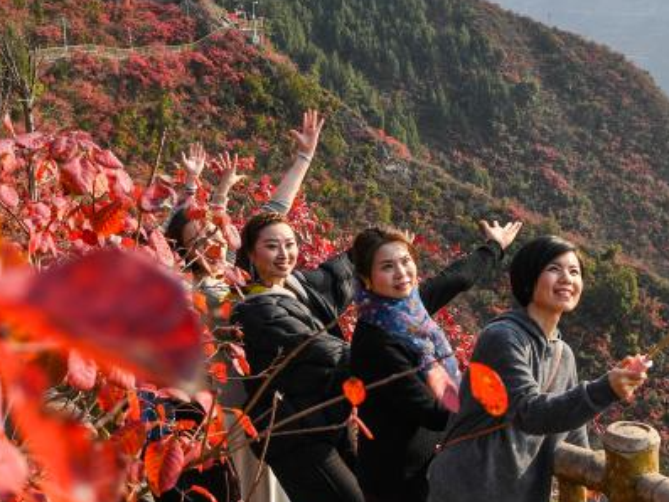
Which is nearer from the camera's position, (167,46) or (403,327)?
(403,327)

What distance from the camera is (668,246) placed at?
2917 cm

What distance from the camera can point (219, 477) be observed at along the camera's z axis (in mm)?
3910

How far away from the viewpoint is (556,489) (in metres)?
3.13

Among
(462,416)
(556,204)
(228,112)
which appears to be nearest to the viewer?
(462,416)

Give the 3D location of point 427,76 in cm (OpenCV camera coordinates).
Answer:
(289, -544, 3341)

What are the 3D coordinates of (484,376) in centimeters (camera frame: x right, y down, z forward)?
(34, 28, 250)

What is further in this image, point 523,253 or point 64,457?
point 523,253

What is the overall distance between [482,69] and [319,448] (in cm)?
3151

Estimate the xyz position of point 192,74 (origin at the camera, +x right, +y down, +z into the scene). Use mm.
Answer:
(-3059, -3821, 23286)

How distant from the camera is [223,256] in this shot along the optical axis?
2901mm

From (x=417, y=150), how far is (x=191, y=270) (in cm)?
2565

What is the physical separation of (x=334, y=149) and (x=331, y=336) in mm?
20855

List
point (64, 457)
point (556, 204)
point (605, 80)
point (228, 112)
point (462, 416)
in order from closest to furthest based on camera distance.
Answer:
point (64, 457) < point (462, 416) < point (228, 112) < point (556, 204) < point (605, 80)

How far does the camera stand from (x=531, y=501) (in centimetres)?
271

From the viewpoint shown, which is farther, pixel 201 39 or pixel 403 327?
pixel 201 39

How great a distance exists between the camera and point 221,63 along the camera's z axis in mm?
24026

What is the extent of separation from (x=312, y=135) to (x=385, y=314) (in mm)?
1067

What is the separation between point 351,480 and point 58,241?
1.28 meters

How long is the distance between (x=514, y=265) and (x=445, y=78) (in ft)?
103

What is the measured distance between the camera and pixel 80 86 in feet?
71.2

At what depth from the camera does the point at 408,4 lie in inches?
1381

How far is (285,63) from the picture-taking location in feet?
83.5
